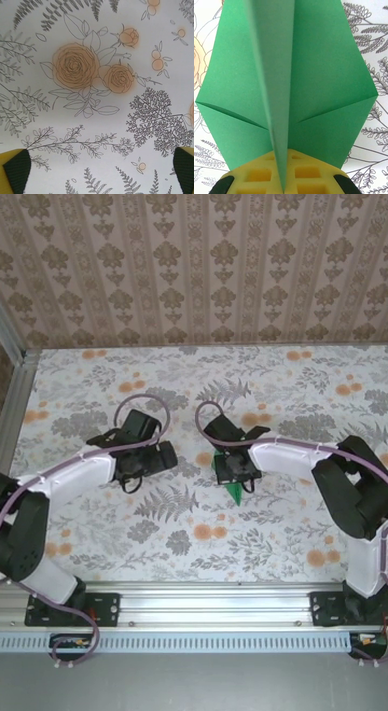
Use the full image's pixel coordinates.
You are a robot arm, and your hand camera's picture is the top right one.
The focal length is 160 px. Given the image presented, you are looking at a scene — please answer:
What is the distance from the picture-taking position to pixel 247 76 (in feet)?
0.28

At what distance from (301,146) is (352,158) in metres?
0.04

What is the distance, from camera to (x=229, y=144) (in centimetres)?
9.1

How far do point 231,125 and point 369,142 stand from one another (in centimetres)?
8.2

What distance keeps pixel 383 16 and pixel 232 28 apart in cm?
8.2

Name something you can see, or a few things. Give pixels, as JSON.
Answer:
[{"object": "paper plane", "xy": [284, 81]}]

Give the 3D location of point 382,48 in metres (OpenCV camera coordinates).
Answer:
(0.051, -0.027, 0.090)

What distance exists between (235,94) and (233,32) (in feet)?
0.11

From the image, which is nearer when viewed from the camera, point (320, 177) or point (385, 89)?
point (320, 177)

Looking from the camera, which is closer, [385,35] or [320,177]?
[320,177]

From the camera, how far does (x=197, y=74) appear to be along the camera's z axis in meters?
0.09

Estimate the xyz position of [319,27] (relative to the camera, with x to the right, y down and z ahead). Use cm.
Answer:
(1.4, -3.6, 8.2)

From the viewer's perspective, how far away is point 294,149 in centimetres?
9.0

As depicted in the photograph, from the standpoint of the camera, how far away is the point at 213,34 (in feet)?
0.28

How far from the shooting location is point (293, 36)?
0.08m

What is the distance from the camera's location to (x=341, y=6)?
0.08 m

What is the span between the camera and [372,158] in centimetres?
9.9
